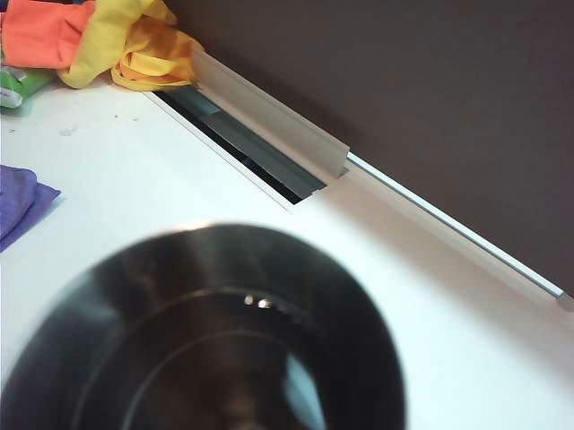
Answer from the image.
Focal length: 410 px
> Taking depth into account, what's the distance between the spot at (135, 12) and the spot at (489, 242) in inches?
24.9 inches
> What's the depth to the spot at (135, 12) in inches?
25.8 inches
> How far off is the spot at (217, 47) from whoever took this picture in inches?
28.1 inches
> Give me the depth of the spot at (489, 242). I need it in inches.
21.1 inches
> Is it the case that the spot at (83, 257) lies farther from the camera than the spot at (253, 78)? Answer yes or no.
No
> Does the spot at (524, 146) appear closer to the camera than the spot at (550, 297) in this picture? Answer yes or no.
Yes
